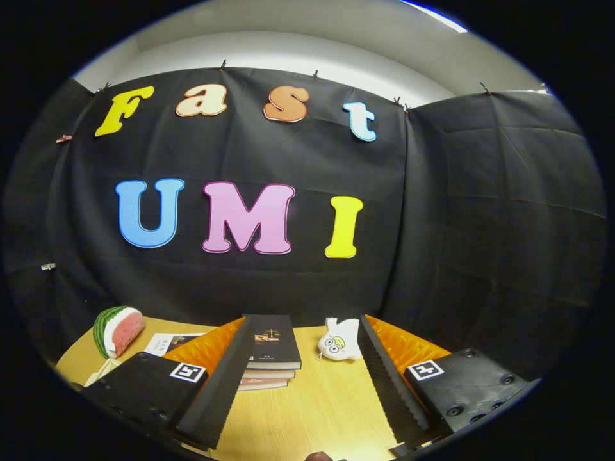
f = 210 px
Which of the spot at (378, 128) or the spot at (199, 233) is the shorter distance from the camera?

the spot at (199, 233)

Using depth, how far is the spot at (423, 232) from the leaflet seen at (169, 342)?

about 48.6in

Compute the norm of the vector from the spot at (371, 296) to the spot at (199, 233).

about 35.5in

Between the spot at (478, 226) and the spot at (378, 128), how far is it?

about 30.4in

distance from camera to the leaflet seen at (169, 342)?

about 18.0in

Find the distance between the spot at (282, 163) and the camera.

about 32.9in

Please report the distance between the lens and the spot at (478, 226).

about 27.7in

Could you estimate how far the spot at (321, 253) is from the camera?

about 36.1in

